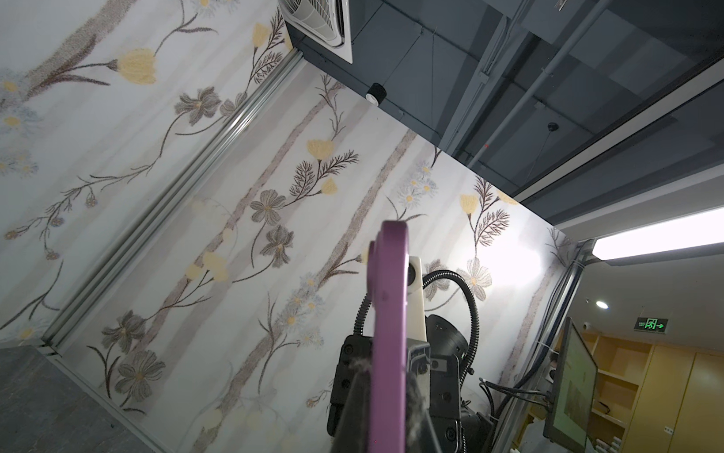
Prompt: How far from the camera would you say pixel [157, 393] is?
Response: It's roughly 30.3 inches from the lens.

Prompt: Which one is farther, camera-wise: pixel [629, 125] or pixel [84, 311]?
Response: Farther: pixel [629, 125]

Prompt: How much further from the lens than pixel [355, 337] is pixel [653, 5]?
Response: About 43.1 inches.

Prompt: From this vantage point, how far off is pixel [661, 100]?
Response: About 52.6 inches from the camera.

